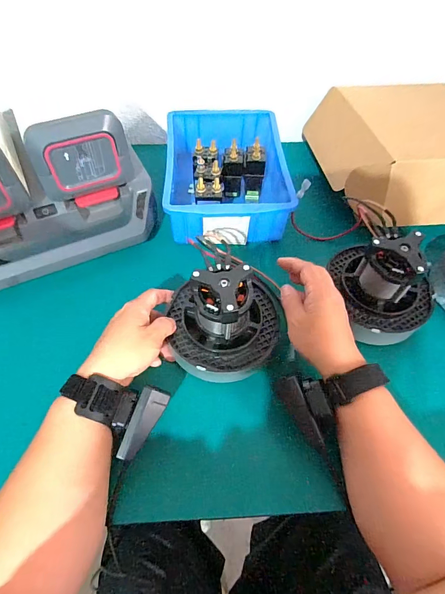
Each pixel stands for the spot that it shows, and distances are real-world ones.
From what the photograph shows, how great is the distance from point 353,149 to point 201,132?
24.8 centimetres

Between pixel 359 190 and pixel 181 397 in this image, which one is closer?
pixel 181 397

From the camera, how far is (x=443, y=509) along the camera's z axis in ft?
0.848

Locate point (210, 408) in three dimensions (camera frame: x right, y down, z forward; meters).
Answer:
(-0.013, 0.123, 0.361)

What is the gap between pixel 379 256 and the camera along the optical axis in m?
0.365

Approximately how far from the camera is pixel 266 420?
0.348 meters

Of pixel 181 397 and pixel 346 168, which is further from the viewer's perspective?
pixel 346 168

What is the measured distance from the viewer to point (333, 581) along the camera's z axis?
0.451m

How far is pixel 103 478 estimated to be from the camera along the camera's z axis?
28.7 centimetres

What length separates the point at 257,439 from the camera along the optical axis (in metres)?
0.343

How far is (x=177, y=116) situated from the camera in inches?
21.81

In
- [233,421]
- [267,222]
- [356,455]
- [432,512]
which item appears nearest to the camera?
[432,512]

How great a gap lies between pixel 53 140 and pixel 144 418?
0.317m

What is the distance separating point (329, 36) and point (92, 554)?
1059 millimetres

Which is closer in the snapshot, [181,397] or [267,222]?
[181,397]

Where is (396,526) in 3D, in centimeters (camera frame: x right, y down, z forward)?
(14.2, 18.8, 26.9)

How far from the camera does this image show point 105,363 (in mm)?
297

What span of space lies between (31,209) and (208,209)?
0.732ft

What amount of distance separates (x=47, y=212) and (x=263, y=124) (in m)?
0.373

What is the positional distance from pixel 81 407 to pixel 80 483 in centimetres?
6.0

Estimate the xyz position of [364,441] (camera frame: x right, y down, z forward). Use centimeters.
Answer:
(12.7, 12.9, 29.7)

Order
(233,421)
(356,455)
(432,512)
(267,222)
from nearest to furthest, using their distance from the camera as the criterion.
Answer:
(432,512) → (356,455) → (233,421) → (267,222)

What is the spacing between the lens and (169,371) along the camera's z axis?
373 millimetres
